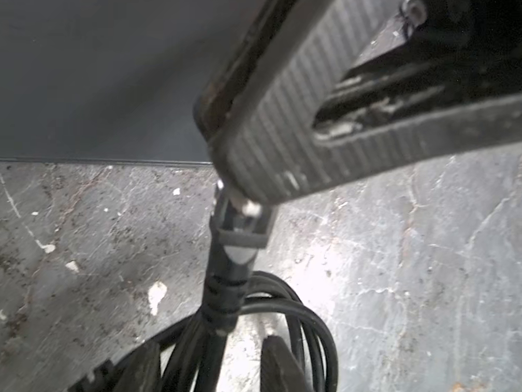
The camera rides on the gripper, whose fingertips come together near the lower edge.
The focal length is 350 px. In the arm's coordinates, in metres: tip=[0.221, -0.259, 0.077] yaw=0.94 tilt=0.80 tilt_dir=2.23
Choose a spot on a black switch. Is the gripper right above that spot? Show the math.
Black switch: pixel (38, 47)
Going straight down, the gripper lands at: (208, 366)
Error right in the image ~ -0.061 m
Error up in the image ~ 0.105 m
Image right, in the arm's axes = (cos(yaw), sin(yaw)) = (cos(0.94), sin(0.94)) = (0.590, 0.808)
Image up, in the arm's axes = (-sin(yaw), cos(yaw)) = (-0.808, 0.590)
Move = error right * image right + error up * image up = -0.061 * (0.590, 0.808) + 0.105 * (-0.808, 0.590) = (-0.121, 0.013) m
Target = tip + move = (0.221, -0.259) + (-0.121, 0.013) = (0.100, -0.246) m
Distance to move = sqrt((-0.121)**2 + 0.013**2) = 0.122 m
Lined up (within 0.02 m)? 0.122 >= 0.02, so no
